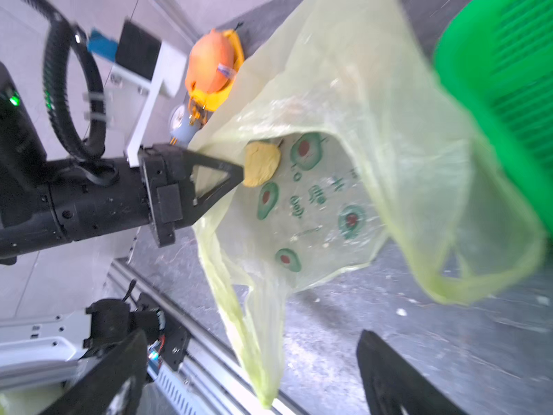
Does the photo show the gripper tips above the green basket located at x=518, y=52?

No.

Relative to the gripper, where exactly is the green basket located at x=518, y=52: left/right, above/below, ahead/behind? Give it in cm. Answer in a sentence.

Measured from the fingertips in the gripper frame, the green basket located at x=518, y=52 lies 26.1 centimeters right, 11.4 centimeters up and 21.4 centimeters forward.

